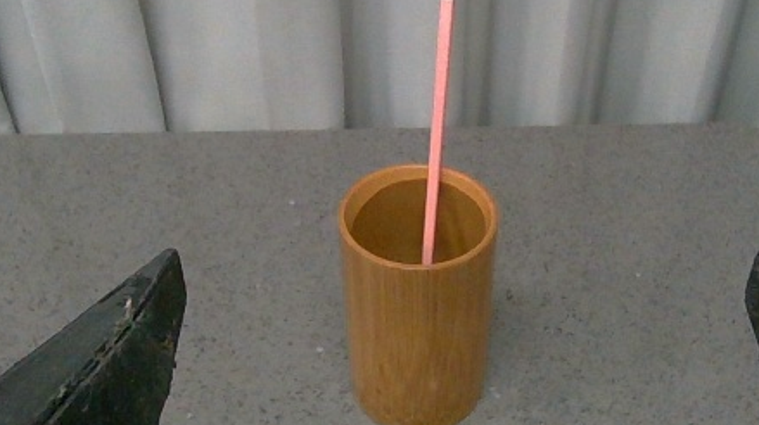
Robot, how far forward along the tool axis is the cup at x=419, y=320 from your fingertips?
0.159 m.

